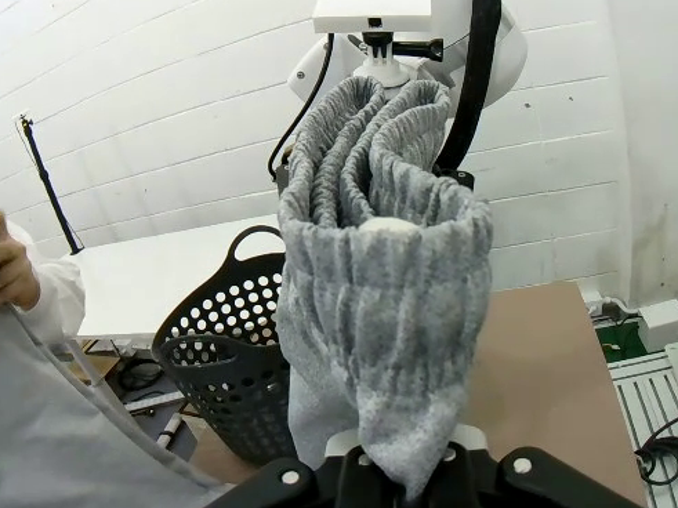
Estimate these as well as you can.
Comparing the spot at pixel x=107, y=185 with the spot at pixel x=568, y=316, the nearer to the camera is the spot at pixel x=568, y=316.
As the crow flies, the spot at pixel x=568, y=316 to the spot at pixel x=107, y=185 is 1.95 m.
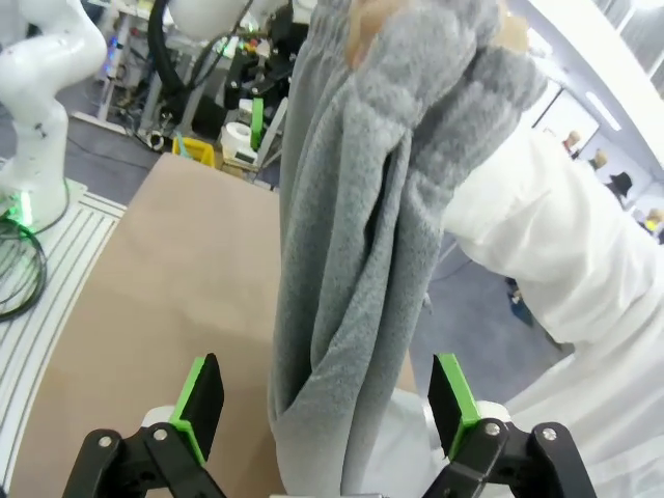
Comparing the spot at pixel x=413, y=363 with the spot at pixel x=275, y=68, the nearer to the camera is the spot at pixel x=275, y=68.
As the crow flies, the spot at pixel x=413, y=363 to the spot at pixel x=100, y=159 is 2.27 m.
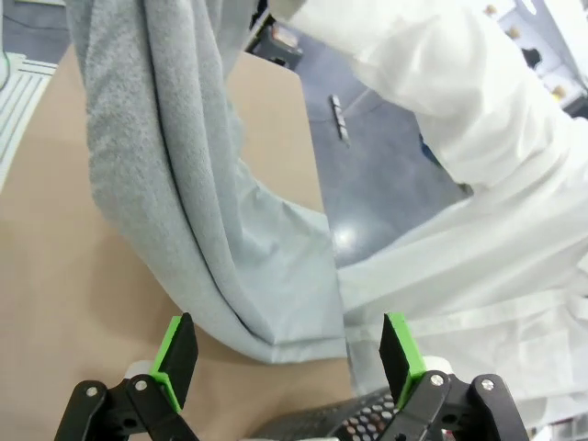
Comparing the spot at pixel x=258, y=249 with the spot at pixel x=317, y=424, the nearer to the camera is the spot at pixel x=317, y=424.
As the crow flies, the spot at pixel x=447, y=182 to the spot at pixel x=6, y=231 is 3.55 m.
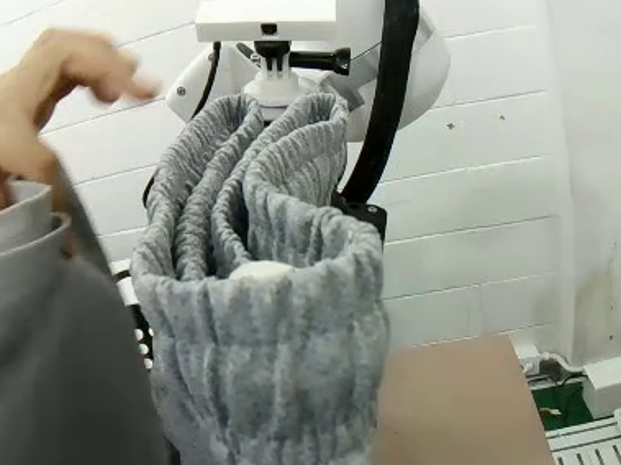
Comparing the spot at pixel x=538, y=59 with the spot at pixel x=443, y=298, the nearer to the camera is the spot at pixel x=538, y=59.
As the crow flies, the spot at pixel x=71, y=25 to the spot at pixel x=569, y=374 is 1.91 m.
